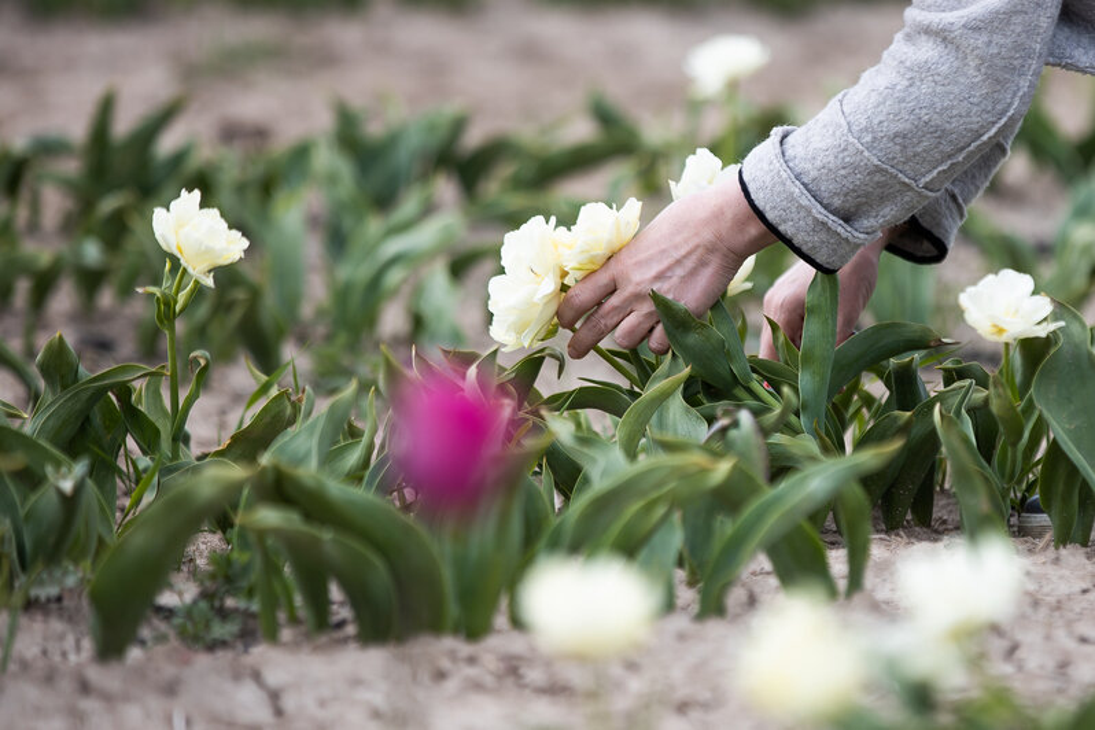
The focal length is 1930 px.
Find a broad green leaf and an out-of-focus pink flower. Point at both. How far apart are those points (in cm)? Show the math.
Broad green leaf: pixel (154, 553), depth ≈ 116.5 cm
Out-of-focus pink flower: pixel (449, 442), depth ≈ 115.4 cm
Difference across the image ≈ 19.1 cm
Depth difference = 116.5 - 115.4 = 1.1 cm
Total distance = √(difference across the image² + depth difference²) = √(19.1² + 1.1²) = 19.1 cm
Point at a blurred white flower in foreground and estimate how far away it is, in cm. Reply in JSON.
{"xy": [587, 605], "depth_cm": 89.6}
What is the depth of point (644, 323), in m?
1.426
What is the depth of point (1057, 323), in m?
1.348
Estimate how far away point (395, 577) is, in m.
1.176
